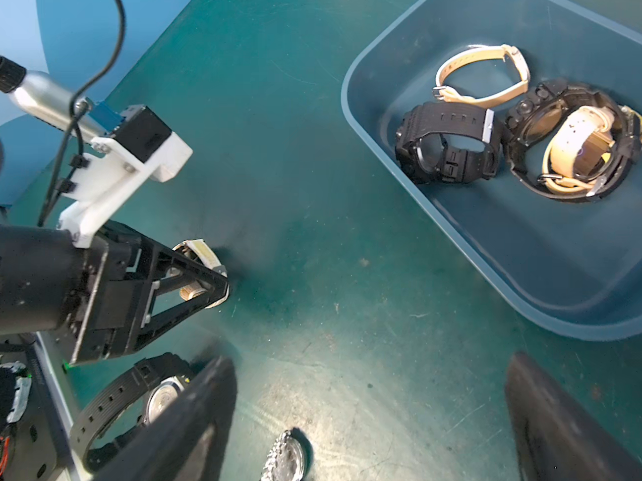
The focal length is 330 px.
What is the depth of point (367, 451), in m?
0.23
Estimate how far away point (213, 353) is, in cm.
29.2
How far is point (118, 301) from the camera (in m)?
0.20
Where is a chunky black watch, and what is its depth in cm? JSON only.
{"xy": [430, 160], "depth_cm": 26.6}
